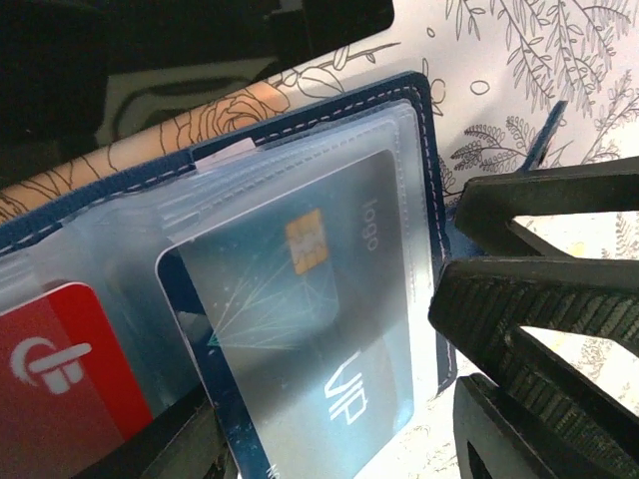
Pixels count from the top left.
Input: If a line-scan sensor read this frame column by column starting from the left edge, which would it capture first, the large red VIP card at x=30, y=398 or the blue VIP credit card at x=286, y=283?
[1] the large red VIP card [2] the blue VIP credit card
Output: 1
Input: Which would be the incorrect pick if the instruction was 'take the one on the right in this view', the blue VIP credit card at x=286, y=283 or the large red VIP card at x=30, y=398?
[1] the blue VIP credit card [2] the large red VIP card
Output: 2
